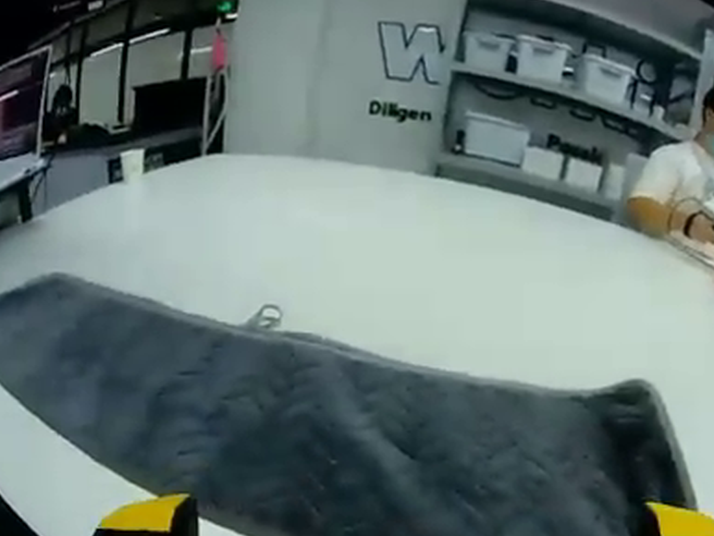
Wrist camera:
which farther the table near (402, 267) vs point (252, 335):
The table near (402, 267)
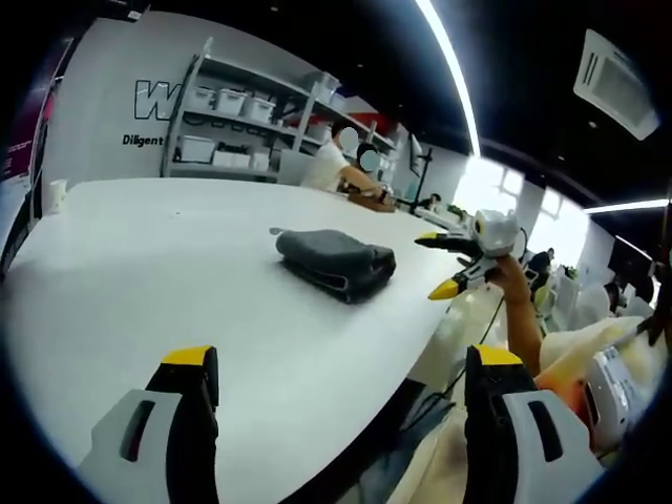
which farther the white table near (158, 273) vs the person near (335, 163):
The person
